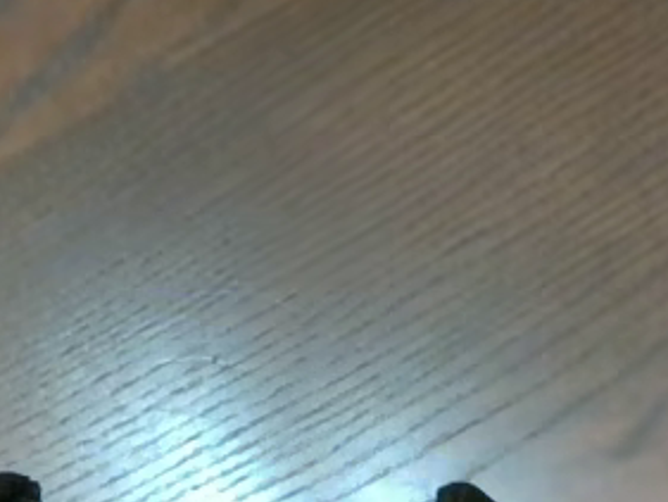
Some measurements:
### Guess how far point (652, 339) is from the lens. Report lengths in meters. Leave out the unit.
0.255

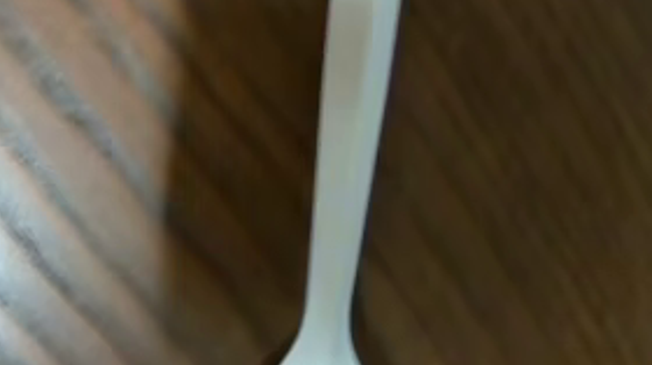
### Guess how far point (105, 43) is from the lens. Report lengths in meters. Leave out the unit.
0.126

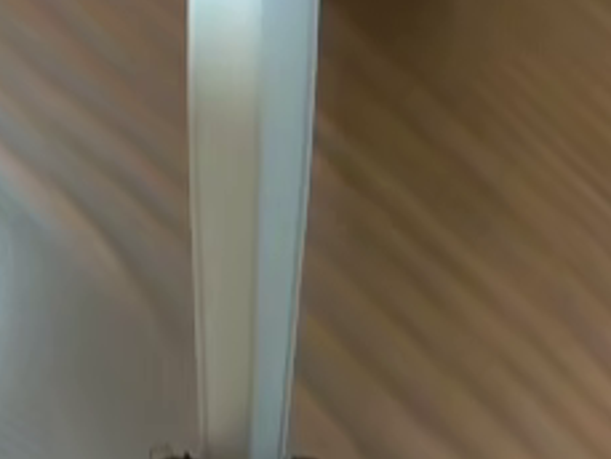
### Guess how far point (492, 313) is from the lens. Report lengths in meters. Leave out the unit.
0.264

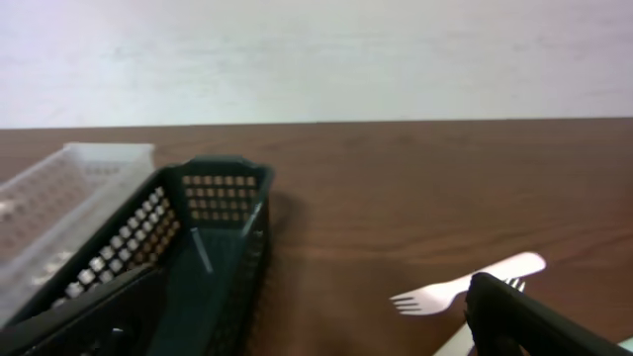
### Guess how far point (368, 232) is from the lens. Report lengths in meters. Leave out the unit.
0.359

